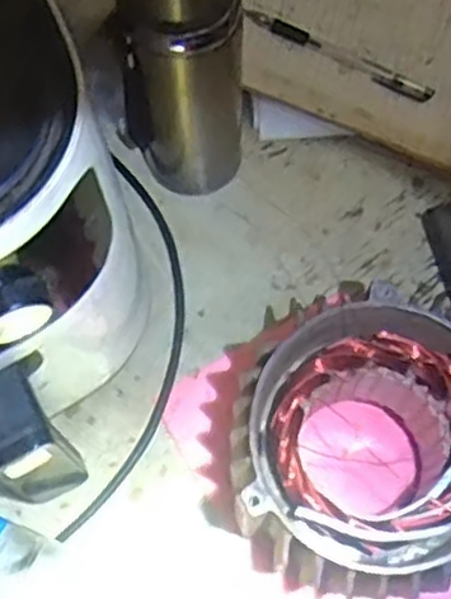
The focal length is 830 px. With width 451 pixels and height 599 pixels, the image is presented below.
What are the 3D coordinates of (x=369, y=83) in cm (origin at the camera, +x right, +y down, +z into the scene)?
(11.3, -17.1, 64.1)

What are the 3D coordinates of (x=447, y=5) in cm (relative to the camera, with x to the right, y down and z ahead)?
(18.5, -24.5, 66.9)

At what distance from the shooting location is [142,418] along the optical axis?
0.590 metres

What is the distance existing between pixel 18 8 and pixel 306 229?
0.309 m

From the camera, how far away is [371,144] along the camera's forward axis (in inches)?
25.35

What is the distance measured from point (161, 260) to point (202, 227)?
0.040 metres

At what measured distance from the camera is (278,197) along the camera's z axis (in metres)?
0.647

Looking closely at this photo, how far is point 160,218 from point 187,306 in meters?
0.074

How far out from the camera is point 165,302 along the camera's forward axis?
2.030 feet

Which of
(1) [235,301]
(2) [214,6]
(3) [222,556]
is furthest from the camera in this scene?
(1) [235,301]

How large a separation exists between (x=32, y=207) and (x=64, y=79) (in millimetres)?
62

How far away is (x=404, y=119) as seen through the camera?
24.94 inches

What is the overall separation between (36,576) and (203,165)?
0.999ft

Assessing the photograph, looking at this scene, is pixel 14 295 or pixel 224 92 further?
pixel 224 92

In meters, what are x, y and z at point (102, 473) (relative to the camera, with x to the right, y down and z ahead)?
(-0.083, 0.118, 0.577)

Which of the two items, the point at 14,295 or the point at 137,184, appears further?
the point at 137,184

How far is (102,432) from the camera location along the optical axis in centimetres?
58.6

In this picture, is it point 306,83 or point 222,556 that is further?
point 306,83

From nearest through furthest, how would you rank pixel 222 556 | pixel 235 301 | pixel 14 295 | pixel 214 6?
pixel 14 295 < pixel 214 6 < pixel 222 556 < pixel 235 301

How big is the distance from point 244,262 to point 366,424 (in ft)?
0.501

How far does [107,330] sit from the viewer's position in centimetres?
56.2

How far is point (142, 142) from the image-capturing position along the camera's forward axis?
59.9cm

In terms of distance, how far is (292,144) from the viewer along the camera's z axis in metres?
0.659
